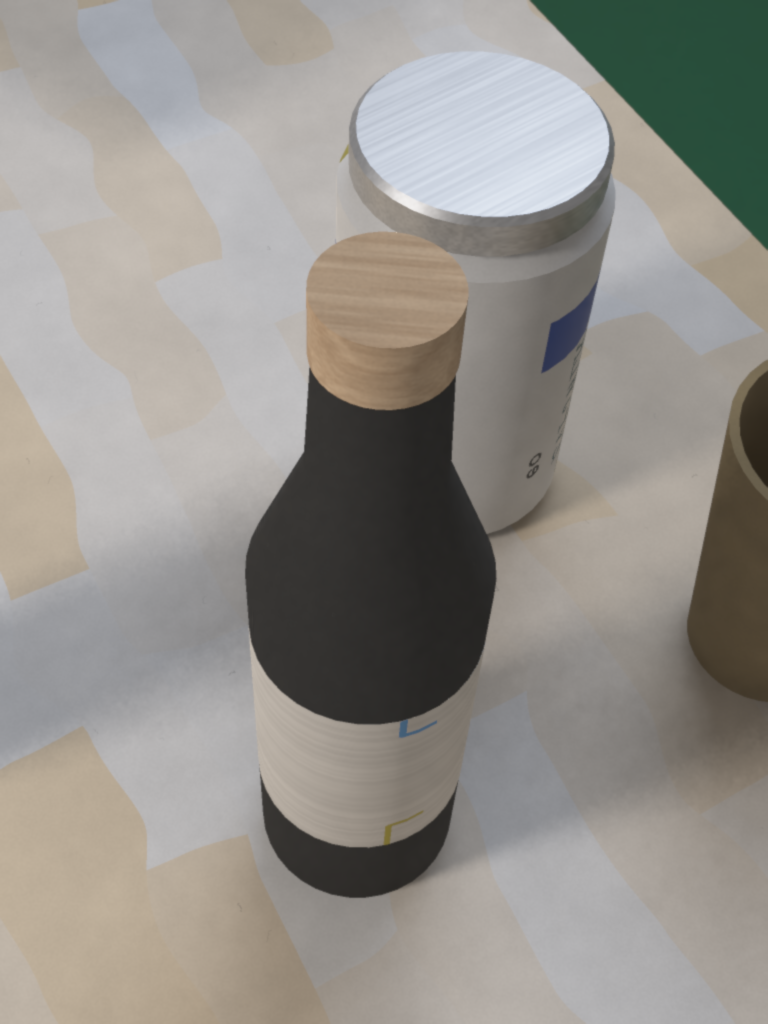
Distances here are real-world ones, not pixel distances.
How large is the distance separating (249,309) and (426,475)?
0.302m

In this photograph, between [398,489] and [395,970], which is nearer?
[398,489]

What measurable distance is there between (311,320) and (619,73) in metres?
1.892

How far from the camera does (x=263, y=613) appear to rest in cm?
32.0

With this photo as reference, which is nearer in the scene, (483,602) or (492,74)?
(483,602)

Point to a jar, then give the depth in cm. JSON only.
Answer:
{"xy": [513, 233], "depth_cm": 38.6}

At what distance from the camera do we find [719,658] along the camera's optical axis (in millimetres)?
464

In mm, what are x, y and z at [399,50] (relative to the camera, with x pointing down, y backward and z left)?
(-223, -673, -7)

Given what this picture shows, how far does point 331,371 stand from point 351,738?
11.5 centimetres

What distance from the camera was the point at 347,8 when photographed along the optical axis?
0.692 m

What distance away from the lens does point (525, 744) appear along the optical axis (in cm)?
45.9

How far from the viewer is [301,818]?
15.34 inches

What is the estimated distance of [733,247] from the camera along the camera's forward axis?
1.975ft

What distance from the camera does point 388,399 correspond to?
0.259 m

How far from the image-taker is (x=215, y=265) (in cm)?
58.3

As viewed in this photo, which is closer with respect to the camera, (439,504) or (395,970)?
(439,504)

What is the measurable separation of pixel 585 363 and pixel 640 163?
12.7cm

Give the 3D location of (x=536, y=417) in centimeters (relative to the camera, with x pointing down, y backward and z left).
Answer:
(-3.1, -45.7, -5.0)
